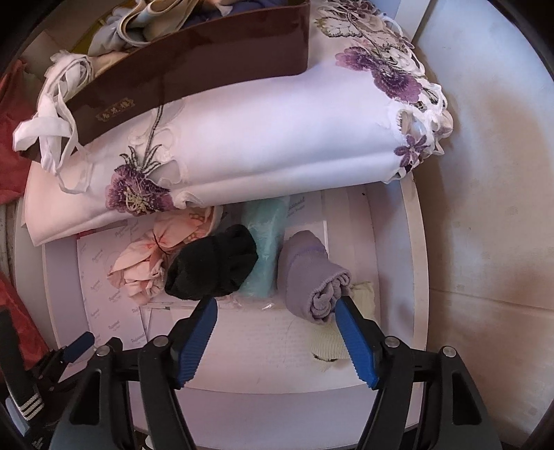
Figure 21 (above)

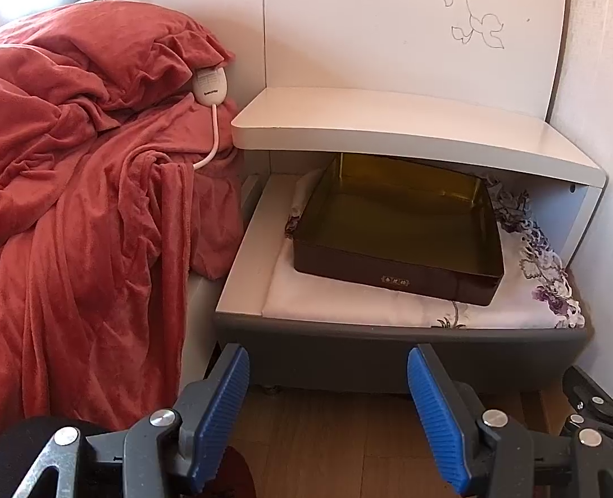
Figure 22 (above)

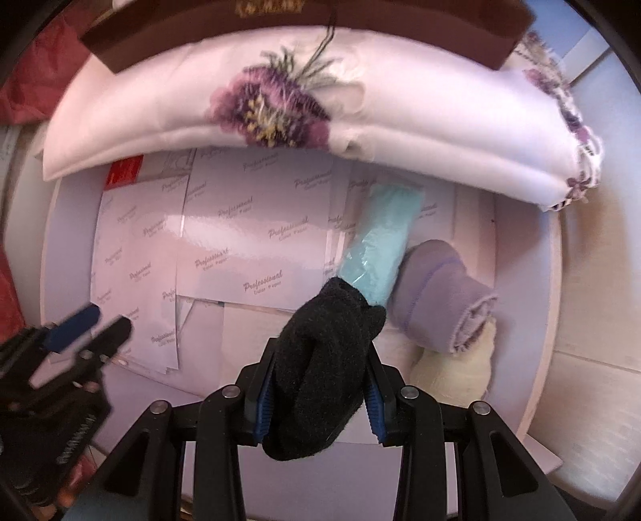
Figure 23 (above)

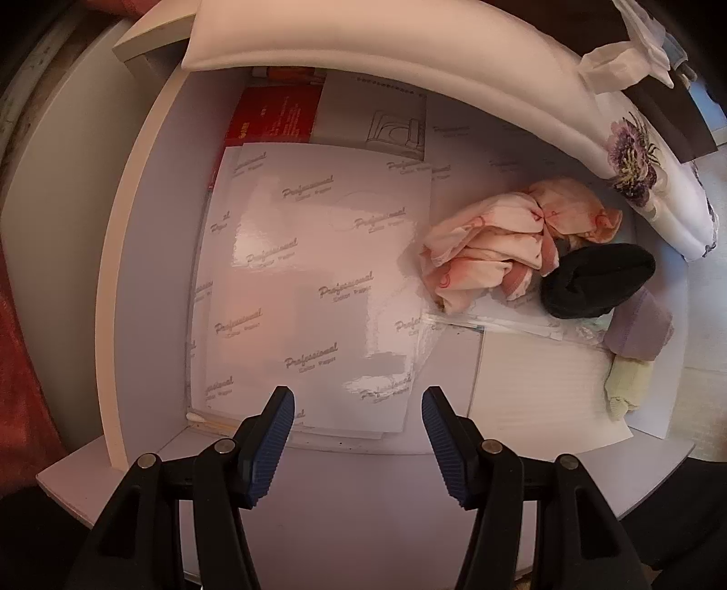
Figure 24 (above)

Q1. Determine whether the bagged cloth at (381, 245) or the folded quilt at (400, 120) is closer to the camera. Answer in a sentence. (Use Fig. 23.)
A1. For the bagged cloth at (381, 245) versus the folded quilt at (400, 120), closer to the camera is the folded quilt.

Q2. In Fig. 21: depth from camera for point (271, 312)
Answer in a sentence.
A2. In camera coordinates, point (271, 312) has a depth of 25 cm.

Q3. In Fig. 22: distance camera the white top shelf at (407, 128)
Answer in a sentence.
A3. By my estimate, the white top shelf at (407, 128) is 44 cm from the camera.

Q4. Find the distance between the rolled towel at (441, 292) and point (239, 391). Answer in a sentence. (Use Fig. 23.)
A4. The actual distance between the rolled towel at (441, 292) and point (239, 391) is close to 18 cm.

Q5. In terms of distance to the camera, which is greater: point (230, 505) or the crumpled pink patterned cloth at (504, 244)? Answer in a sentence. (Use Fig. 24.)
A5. Between point (230, 505) and the crumpled pink patterned cloth at (504, 244), the greater distance from the camera belongs to the crumpled pink patterned cloth at (504, 244).

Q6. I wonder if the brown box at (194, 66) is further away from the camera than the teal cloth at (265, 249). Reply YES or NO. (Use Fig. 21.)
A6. NO

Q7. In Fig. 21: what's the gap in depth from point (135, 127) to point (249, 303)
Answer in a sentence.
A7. The depth of point (249, 303) exceeds that of point (135, 127) by 14 cm.

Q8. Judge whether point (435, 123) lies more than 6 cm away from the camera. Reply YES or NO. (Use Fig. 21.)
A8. YES

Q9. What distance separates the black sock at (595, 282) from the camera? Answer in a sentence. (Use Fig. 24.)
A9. In camera coordinates, the black sock at (595, 282) has a depth of 19 cm.

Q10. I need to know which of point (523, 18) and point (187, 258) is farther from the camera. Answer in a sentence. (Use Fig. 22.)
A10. When point (523, 18) and point (187, 258) are compared by camera distance, the farther is point (523, 18).

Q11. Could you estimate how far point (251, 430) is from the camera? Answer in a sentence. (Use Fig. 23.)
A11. Point (251, 430) lies at roughly 6 cm from the camera.

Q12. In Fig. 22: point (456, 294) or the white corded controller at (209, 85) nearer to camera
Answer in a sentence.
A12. Between point (456, 294) and the white corded controller at (209, 85), the lens is nearest to point (456, 294).

